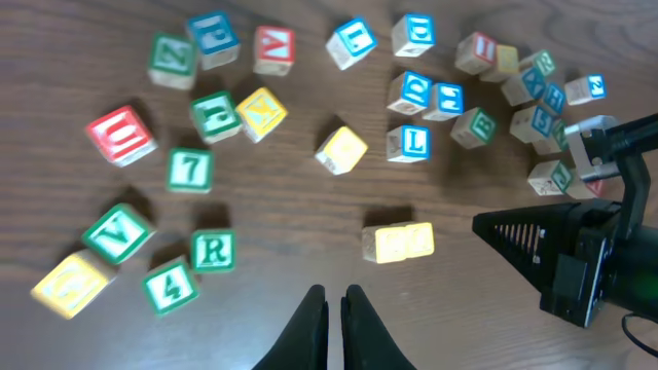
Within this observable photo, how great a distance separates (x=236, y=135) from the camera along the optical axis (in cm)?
29.2

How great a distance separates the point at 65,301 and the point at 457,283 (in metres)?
0.343

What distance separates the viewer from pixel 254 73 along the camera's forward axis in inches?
11.86

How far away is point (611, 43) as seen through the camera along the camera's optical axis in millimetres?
493

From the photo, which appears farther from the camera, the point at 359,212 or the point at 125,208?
the point at 359,212

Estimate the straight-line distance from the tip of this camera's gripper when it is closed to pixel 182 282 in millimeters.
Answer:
183

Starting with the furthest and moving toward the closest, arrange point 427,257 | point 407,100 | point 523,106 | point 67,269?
1. point 523,106
2. point 427,257
3. point 407,100
4. point 67,269

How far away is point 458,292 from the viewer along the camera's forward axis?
36.0cm

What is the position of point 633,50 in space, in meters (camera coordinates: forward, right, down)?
(0.511, 0.467, -0.208)

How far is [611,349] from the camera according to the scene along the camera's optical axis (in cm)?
43.8

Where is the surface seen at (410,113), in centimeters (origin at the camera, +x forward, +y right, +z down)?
(34.8, 8.3, -7.5)

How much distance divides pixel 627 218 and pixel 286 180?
24.9 cm

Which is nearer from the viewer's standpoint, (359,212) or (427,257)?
(359,212)

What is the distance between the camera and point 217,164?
0.284 meters

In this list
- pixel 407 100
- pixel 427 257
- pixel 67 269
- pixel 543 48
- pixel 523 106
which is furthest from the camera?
pixel 543 48

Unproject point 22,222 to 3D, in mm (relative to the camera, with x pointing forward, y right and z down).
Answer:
(234, -219, 26)

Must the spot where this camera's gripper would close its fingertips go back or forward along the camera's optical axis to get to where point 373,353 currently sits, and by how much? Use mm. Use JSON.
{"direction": "back", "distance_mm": 37}

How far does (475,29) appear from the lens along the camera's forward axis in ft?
1.311

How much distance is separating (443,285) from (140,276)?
287mm

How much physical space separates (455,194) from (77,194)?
1.147 ft

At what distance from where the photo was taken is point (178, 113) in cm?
27.6

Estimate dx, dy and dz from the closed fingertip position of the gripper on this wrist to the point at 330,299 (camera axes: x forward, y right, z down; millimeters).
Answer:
(214, 0, 72)

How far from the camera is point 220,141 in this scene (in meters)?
0.286

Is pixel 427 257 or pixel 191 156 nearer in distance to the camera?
pixel 191 156

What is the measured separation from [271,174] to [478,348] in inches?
11.57

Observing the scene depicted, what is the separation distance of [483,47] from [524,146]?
0.447 feet

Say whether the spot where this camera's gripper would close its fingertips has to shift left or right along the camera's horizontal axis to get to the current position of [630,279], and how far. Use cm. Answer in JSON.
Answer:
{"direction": "right", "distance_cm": 18.5}
